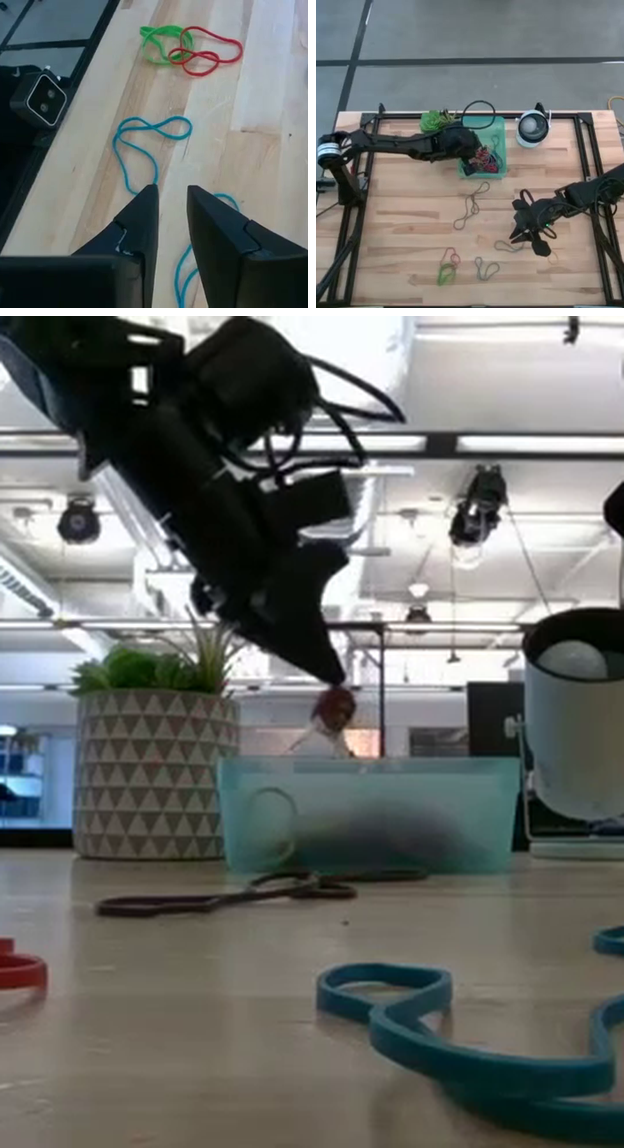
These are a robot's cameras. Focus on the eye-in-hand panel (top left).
Q: Need depth of the surface at (32, 114) from the camera. [cm] Format: JSON
A: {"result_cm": 28.0}
Q: Need depth of the surface at (136, 180) from the camera. [cm] Format: JSON
A: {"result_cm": 25.6}
Q: Need depth of the surface at (207, 61) from the camera. [cm] Format: JSON
A: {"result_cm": 29.7}
Q: Need depth of the surface at (113, 152) from the camera. [cm] Format: JSON
A: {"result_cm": 27.8}
Q: Need depth of the surface at (194, 38) from the camera. [cm] Format: JSON
A: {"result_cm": 31.8}
